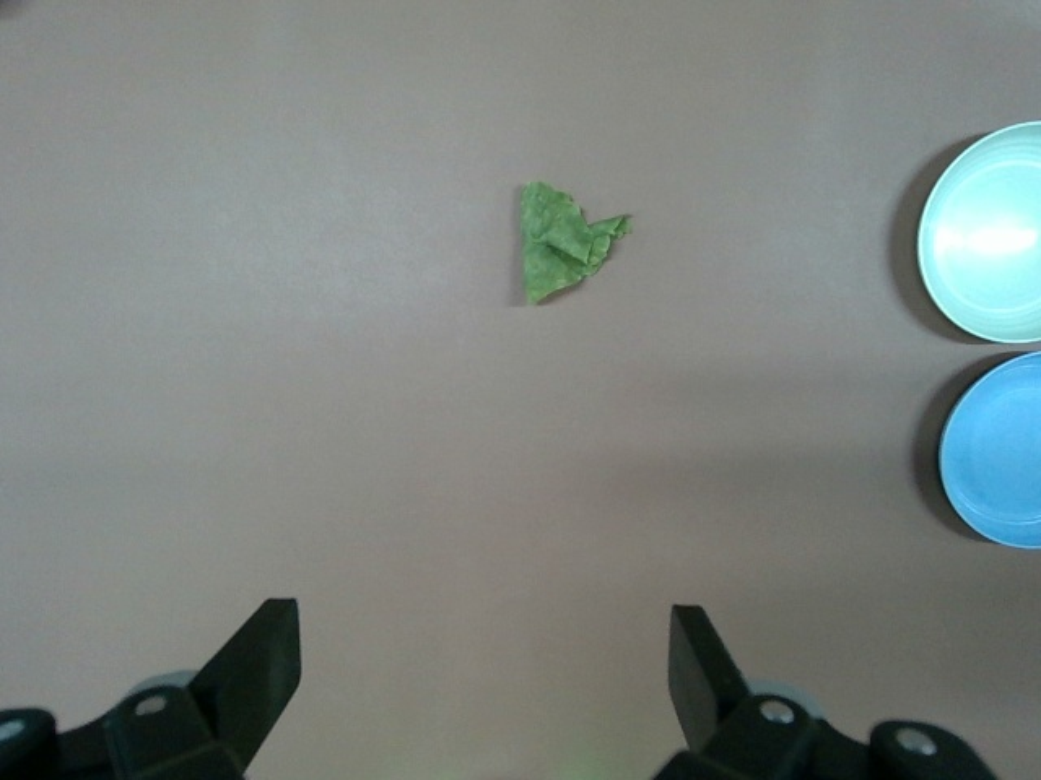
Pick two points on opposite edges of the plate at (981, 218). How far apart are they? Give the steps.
Real size ≈ 18.0 cm
Edges: (979, 140), (979, 335)
Size in the image = 335 - 140 = 195 px
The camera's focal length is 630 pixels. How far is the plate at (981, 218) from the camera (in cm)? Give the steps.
Depth = focal length · real size / size in the image = 630 · 18.0 / 195 = 58.2 cm
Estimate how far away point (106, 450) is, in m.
0.645
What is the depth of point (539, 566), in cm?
65.7
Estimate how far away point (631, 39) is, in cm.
57.9
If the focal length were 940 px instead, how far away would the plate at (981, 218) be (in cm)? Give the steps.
Depth = focal length · real size / size in the image = 940 · 18.0 / 195 = 86.8 cm
